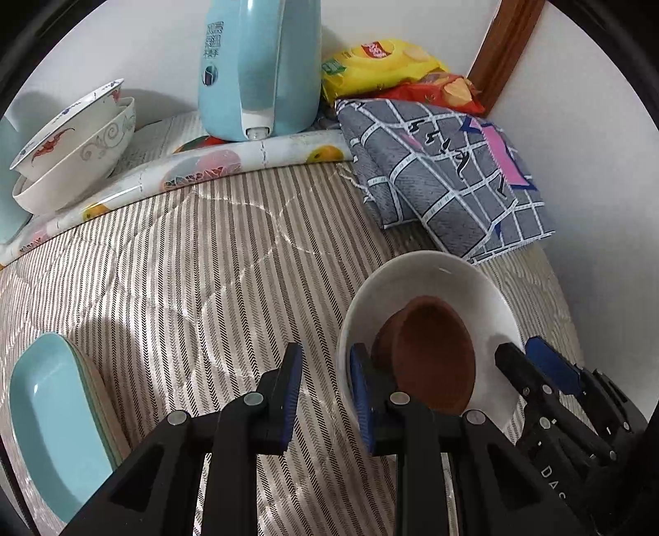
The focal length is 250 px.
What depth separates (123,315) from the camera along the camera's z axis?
15.2 cm

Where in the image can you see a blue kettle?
(260,66)

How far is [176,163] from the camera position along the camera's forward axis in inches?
7.37

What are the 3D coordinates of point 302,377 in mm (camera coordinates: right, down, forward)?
(-15, 59, 159)

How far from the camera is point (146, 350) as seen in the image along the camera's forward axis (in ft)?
0.478

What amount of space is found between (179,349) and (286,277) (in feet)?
0.310

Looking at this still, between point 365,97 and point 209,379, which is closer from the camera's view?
point 209,379

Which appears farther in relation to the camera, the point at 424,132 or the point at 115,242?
the point at 424,132

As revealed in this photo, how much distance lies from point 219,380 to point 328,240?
0.135 m

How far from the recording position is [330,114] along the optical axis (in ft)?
0.866

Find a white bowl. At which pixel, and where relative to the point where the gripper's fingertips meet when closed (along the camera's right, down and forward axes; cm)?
[416, 280], offset (5.5, -3.9, 1.5)

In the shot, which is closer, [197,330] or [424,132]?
[197,330]

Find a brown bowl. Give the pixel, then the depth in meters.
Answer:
(433,351), 0.127 meters

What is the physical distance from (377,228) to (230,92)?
19.6 cm

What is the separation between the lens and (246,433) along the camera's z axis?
6.1 centimetres

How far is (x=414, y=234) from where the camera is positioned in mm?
225

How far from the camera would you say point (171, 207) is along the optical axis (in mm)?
198

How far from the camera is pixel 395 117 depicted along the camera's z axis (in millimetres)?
200

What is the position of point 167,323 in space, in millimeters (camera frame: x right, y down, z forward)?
(-115, 26, 157)

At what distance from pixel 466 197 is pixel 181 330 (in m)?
0.267
